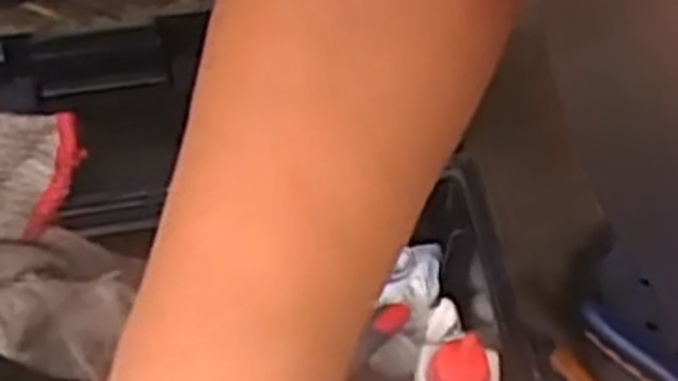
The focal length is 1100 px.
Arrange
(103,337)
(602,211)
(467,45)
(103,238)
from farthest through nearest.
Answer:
(602,211) > (103,238) > (103,337) > (467,45)

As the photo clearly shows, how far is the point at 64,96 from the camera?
699 mm

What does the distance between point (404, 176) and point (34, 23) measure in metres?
0.491

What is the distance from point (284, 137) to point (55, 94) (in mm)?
443

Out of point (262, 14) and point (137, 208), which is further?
point (137, 208)

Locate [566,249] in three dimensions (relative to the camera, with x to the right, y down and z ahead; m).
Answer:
(0.135, 0.035, 0.643)

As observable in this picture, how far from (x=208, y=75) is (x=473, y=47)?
0.077 metres

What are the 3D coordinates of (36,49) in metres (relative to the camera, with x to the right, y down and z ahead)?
(-0.183, -0.086, 0.678)

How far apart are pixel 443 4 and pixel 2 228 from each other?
0.896ft

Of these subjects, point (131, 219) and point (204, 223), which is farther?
point (131, 219)

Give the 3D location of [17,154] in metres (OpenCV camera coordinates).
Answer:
(-0.136, -0.016, 0.475)

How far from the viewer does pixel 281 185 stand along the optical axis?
0.285 meters

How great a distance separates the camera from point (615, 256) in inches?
23.04

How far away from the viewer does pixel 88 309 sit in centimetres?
48.7

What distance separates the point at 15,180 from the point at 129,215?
7.8 centimetres

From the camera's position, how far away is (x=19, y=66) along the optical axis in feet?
2.245

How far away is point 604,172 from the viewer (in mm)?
649

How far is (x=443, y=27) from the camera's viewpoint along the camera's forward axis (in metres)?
0.306

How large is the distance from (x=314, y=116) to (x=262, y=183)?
0.022 meters

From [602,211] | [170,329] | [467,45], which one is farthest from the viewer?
[602,211]

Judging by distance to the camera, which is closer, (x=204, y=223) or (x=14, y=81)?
(x=204, y=223)

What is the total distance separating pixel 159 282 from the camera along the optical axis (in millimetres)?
287

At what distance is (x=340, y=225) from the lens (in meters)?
0.289
